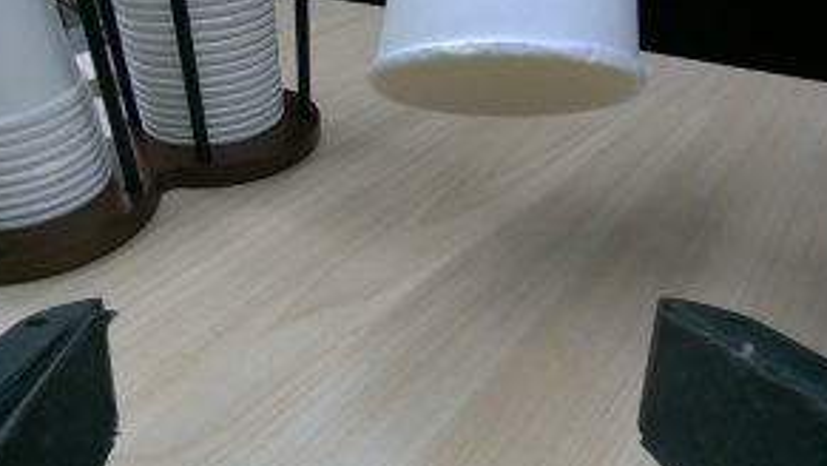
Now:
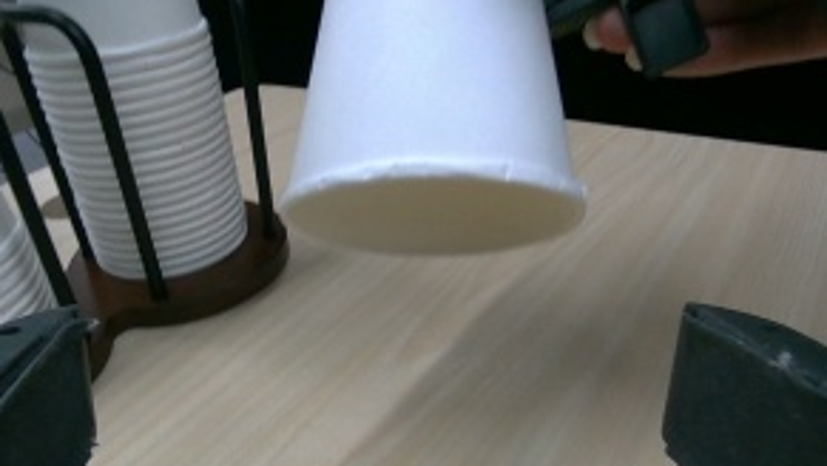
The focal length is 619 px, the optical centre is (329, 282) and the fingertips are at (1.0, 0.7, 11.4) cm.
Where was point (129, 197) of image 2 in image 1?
[186, 63]
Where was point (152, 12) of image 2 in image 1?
out of view
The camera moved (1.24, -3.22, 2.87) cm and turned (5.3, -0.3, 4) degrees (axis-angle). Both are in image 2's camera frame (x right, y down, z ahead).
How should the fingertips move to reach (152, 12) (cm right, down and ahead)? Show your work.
In image 1: out of view, so can't triangulate
Estimated depth ≈ 22.9 cm
Right of the camera = (x - centre x) × depth / focal length = (152 - 329) × 22.9 / 619 = -6.5 cm
Down from the camera = (y - centre y) × depth / focal length = (12 - 282) × 22.9 / 619 = -10.0 cm
Offset = (right, down, depth) - fingertips = (-6.5, -10.0, 22.9) - (1.0, 0.7, 11.4) = (-7.5, -10.7, 11.5) cm
Between the fingers? no
